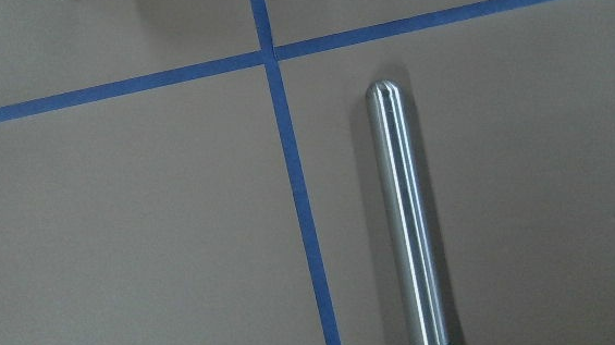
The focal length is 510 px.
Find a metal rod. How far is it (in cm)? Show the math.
Position in the image: (409, 241)
Edges: (390, 227), (425, 221)
Span in the image = √((425 - 390)² + (227 - 221)²) = 36 px
Real span ≈ 2.3 cm
Distance from the camera = focal length · real span / span in the image = 510 · 2.3 / 36 = 32.6 cm
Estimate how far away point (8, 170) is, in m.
0.346
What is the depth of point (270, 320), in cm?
34.3
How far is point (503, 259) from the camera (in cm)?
34.4
